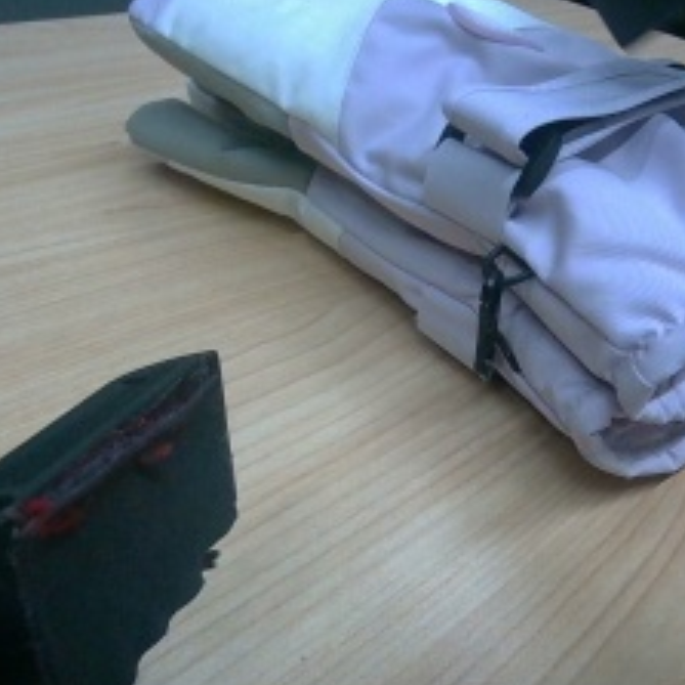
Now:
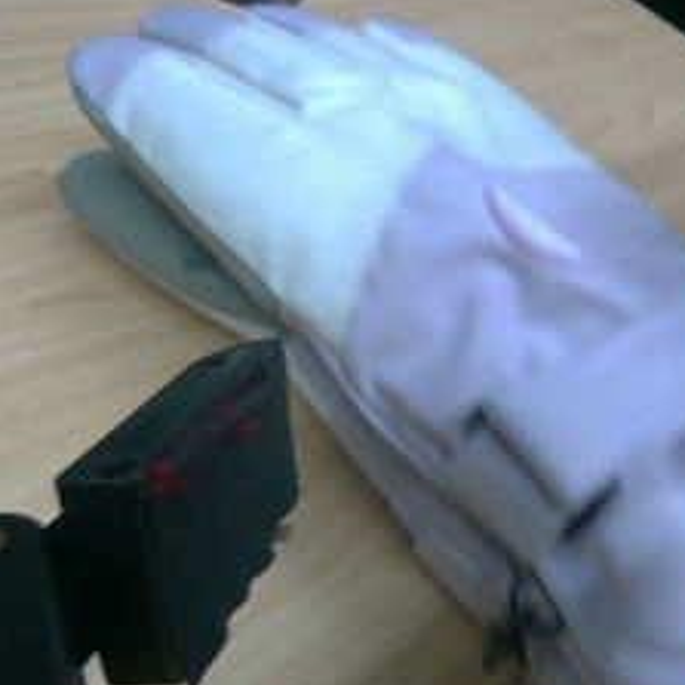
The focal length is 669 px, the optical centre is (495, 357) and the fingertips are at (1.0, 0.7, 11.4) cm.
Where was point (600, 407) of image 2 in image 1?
[543, 96]
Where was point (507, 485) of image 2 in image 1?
[469, 170]
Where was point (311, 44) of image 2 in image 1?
out of view
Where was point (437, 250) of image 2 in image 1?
[412, 51]
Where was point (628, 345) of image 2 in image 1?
[567, 78]
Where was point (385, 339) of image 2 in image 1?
[373, 117]
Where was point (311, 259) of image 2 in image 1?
[309, 70]
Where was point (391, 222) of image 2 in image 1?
[372, 32]
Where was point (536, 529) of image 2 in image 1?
[495, 198]
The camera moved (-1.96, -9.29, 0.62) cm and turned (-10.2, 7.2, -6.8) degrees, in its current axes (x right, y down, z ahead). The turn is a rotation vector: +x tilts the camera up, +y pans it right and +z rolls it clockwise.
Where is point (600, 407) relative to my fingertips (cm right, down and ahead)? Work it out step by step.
Same point in image 1: (543, 96)
Lens distortion: small
Corrected for the turn = (543, 96) rotated by (10.2, -7.2, 6.8) degrees = (500, -48)
Disparity in y = -48 - 407 = -455 px
Pixels from centre = -48 - 357 = -405 px
Depth = (focal length * move down - pixels from centre * move ahead) / disparity = (669 * (-9.29) - (-405) * 0.62) / (-455) = (-6215.01 - (-251.1)) / (-455) = -5963.91 / (-455) = 13.1 cm
Right of the camera = (x - centre x) * depth / focal length = (600 - 495) * 13.1 / 669 = 2.1 cm
Down from the camera = (y - centre y) * depth / focal length = (407 - 357) * 13.1 / 669 = 1.0 cm
From the fingertips = (right, down, depth) - fingertips = (2.1, 1.0, 13.1) - (1.0, 0.7, 11.4) = (1.1, 0.3, 1.7) cm
Between the fingers? no
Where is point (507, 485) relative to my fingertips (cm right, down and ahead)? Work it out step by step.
Same point in image 1: (469, 170)
Lens distortion: small
Corrected for the turn = (469, 170) rotated by (10.2, -7.2, 6.8) degrees = (411, 23)
Disparity in y = 23 - 485 = -462 px
Pixels from centre = 23 - 357 = -334 px
Depth = (focal length * move down - pixels from centre * move ahead) / disparity = (669 * (-9.29) - (-334) * 0.62) / (-462) = (-6215.01 - (-207.08)) / (-462) = -6007.93 / (-462) = 13.0 cm
Right of the camera = (x - centre x) * depth / focal length = (507 - 495) * 13.0 / 669 = 0.2 cm
Down from the camera = (y - centre y) * depth / focal length = (485 - 357) * 13.0 / 669 = 2.5 cm
From the fingertips = (right, down, depth) - fingertips = (0.2, 2.5, 13.0) - (1.0, 0.7, 11.4) = (-0.8, 1.8, 1.6) cm
Between the fingers? no
